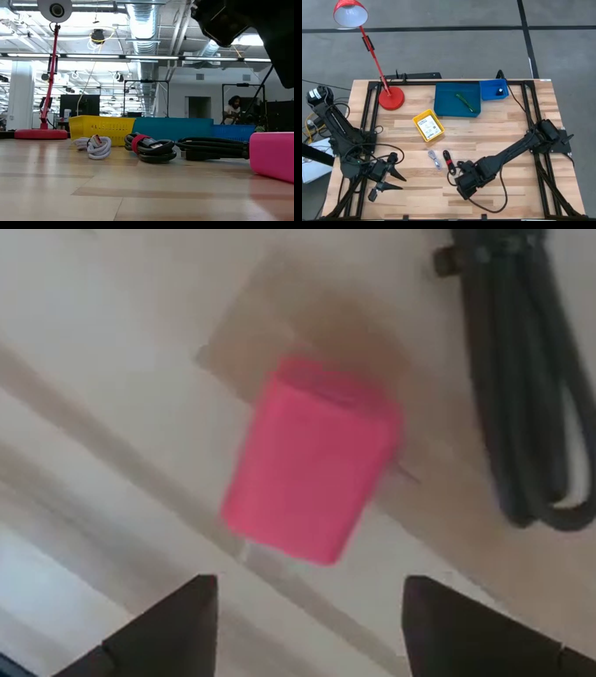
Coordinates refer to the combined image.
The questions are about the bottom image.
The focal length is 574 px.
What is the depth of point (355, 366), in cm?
15.1
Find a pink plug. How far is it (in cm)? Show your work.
Location: (311, 457)
Endpoints: (246, 436), (378, 483)
Span in pixels = sqrt((378 - 246)^2 + (483 - 436)^2) = 140 px
Real span: about 3.2 cm
Depth = focal length * real span / span in pixels = 574 * 3.2 / 140 = 13.1 cm
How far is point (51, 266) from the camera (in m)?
0.15
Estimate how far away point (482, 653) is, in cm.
7.6
